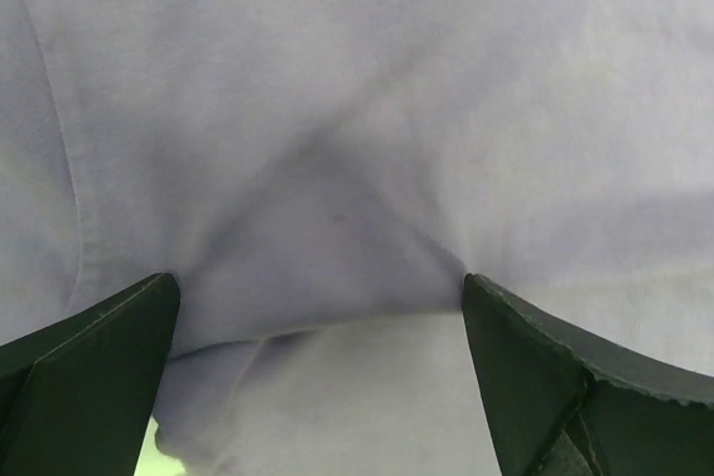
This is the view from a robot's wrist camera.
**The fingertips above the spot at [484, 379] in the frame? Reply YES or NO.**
YES.

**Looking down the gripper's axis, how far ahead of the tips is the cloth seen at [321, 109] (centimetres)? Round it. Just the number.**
4

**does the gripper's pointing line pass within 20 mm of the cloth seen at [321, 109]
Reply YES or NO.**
NO.

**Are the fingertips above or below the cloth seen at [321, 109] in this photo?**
Below.

